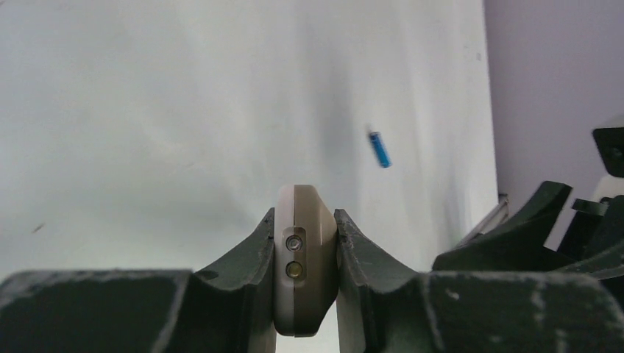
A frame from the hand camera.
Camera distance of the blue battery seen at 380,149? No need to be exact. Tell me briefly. About 351 mm.
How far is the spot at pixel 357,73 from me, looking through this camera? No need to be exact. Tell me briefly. That's 334 mm.
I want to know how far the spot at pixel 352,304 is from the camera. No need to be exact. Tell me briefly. Somewhere near 77 mm.
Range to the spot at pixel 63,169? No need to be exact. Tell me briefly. It's roughly 157 mm from the lens.
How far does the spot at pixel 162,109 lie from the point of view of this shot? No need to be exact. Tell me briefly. Close to 192 mm.
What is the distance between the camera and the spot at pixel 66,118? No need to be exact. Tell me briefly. The camera is 158 mm from the spot at pixel 66,118.
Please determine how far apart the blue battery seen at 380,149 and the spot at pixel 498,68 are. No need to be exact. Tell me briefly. Around 511 mm.
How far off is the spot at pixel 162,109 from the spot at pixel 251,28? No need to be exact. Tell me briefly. Best guess: 96 mm.
